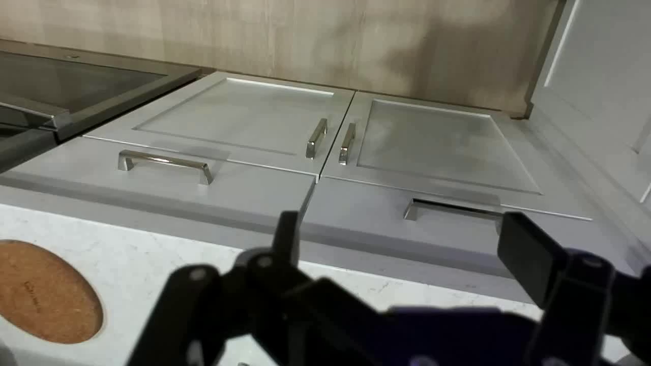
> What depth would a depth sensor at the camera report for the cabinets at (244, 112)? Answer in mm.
About 900mm.
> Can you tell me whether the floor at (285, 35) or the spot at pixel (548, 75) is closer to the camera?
The spot at pixel (548, 75).
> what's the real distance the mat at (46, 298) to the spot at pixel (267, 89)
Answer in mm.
About 772mm.
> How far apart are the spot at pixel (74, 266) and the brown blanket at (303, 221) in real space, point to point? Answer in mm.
I'd need a view that shows the brown blanket, and this one doesn't.
